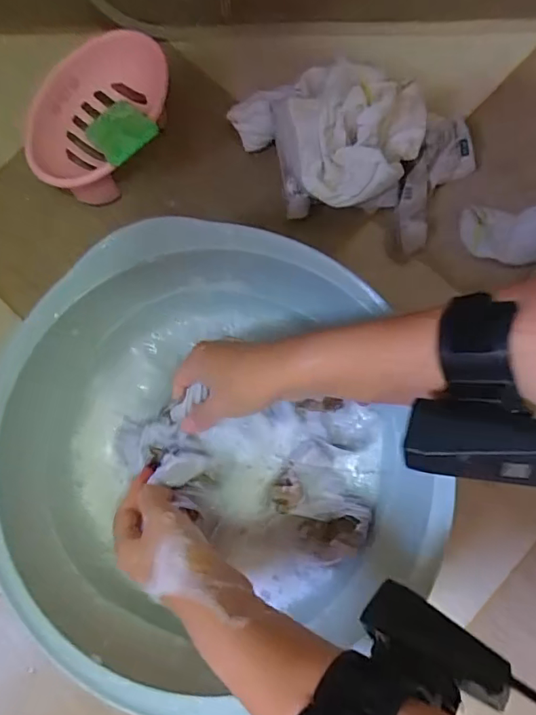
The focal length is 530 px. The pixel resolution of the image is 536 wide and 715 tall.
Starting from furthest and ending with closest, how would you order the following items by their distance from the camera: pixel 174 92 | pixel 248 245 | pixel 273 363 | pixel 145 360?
pixel 174 92 > pixel 145 360 > pixel 248 245 > pixel 273 363

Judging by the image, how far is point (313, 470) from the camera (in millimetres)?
418

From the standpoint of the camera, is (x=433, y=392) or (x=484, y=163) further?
(x=484, y=163)

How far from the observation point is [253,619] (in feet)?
0.897

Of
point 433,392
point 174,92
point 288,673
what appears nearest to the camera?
point 288,673

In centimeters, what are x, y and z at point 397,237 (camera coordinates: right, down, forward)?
(12.0, -11.2, 48.8)

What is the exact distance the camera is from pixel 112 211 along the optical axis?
1.667 ft

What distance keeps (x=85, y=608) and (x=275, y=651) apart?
0.580ft

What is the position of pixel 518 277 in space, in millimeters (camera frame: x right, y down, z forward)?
(234, -74, 492)

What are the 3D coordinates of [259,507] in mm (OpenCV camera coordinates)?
(-7, 117, 412)

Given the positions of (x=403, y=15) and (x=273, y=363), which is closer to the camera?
(x=273, y=363)

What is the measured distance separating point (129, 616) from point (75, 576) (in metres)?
0.049

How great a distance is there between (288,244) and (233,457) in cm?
17.3

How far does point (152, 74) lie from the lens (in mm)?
487

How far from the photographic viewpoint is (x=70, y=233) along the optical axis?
0.501 meters

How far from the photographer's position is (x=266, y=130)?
1.629 ft

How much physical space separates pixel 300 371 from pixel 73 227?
0.303 metres

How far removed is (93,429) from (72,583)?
0.389ft

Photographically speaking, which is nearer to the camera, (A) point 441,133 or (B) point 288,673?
(B) point 288,673

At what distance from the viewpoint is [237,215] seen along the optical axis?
1.731ft

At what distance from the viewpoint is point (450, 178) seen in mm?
513

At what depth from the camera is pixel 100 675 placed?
327 mm

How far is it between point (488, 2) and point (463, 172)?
17.8cm
